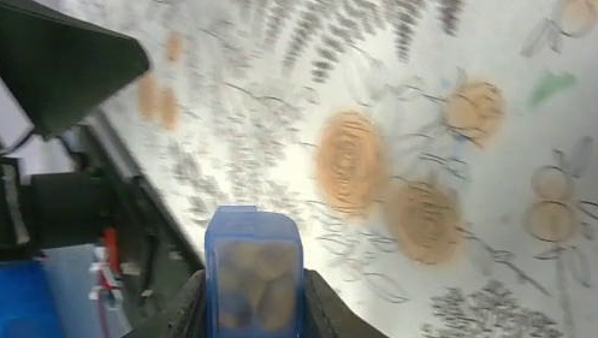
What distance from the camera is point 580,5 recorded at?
0.444 feet

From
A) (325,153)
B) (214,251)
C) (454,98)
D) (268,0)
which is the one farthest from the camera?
(268,0)

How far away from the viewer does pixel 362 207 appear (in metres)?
0.198

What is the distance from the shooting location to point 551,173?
14.2 cm

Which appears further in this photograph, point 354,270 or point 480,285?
point 354,270

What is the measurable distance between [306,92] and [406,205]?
0.070 m

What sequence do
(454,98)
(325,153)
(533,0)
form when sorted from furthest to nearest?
(325,153) > (454,98) > (533,0)

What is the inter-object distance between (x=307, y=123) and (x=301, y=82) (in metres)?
0.018

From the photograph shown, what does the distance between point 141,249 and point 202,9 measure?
0.591ft

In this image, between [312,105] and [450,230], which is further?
[312,105]

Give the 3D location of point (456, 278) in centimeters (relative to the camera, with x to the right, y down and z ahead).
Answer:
(4.9, 3.5, 16.6)

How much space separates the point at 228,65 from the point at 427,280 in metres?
0.156

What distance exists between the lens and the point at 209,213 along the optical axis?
0.299 meters

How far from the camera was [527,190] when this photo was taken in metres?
0.147

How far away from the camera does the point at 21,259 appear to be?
1.209ft

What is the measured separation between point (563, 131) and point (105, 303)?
0.445m

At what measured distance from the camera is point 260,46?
24.9 centimetres

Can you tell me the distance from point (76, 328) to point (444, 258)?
56.0cm

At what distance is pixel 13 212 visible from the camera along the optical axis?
1.195ft

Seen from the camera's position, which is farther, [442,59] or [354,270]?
[354,270]

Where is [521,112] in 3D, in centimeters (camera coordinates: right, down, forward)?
(6.0, -1.5, 14.8)

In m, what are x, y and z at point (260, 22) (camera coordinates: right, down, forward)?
(-0.019, -0.068, 0.248)

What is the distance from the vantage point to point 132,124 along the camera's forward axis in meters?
0.393
